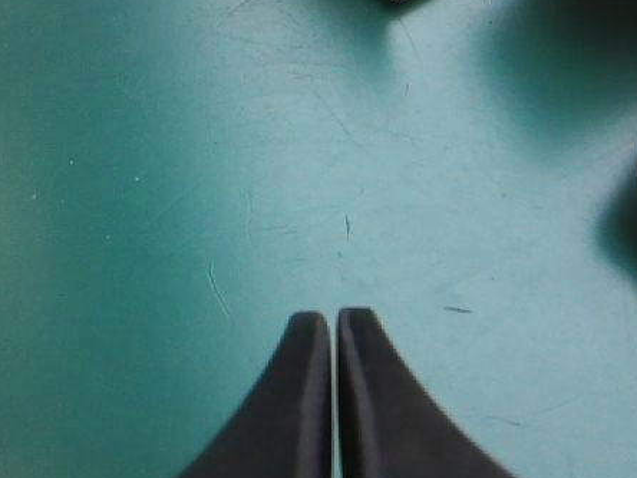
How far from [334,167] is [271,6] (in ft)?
0.27

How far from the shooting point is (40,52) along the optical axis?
0.942 feet

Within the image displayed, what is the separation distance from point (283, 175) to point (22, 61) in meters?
0.12

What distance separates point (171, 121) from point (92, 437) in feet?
0.38

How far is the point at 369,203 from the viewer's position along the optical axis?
0.26m

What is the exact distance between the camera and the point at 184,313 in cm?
24.6

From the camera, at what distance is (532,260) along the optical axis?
0.835 feet

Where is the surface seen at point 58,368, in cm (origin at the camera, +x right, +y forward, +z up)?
(-8.5, 23.8, -4.2)

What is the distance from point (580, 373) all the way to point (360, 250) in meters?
0.08

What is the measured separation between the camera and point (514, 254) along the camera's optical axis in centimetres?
25.5

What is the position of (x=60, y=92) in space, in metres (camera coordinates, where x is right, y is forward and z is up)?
(-0.102, 0.280, 0.058)

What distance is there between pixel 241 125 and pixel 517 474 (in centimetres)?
15.6

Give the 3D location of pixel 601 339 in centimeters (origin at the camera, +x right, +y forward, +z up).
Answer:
(9.5, 24.4, -3.4)

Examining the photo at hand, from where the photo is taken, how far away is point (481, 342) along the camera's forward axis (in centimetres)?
24.3

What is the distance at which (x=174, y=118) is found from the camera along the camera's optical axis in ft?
0.90

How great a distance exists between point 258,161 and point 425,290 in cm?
7.9

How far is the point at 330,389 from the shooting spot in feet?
0.33

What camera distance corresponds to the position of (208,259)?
25.3 centimetres
